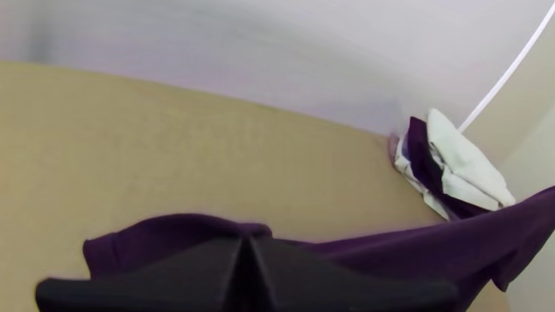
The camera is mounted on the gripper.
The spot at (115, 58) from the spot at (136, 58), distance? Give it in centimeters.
4 centimeters
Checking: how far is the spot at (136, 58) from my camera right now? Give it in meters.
0.52 meters
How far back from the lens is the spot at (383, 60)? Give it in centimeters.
70 centimeters
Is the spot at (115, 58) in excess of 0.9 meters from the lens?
No
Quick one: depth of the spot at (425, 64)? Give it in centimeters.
75 centimeters
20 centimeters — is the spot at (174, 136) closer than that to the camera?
No
